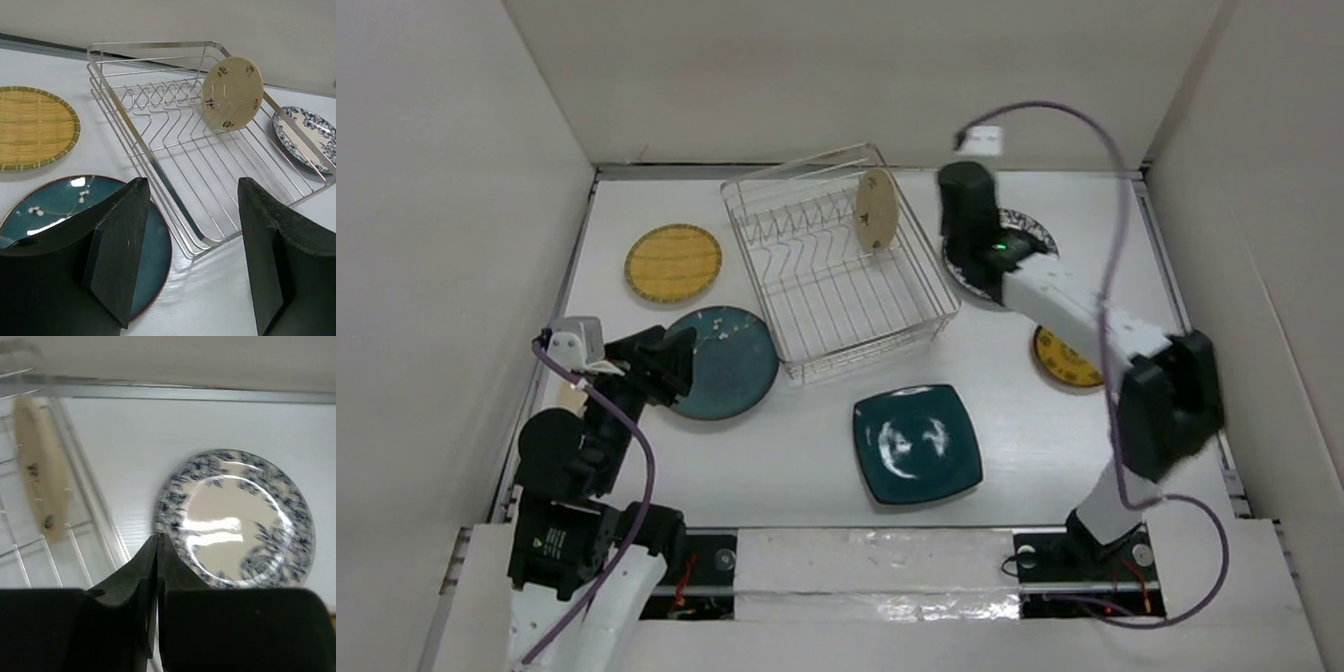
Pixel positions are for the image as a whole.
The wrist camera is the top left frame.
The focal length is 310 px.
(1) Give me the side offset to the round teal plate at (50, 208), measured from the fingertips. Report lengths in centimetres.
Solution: About 20.1 cm to the left, I think.
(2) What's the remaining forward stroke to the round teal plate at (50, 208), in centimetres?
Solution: That'd be 12.1 cm.
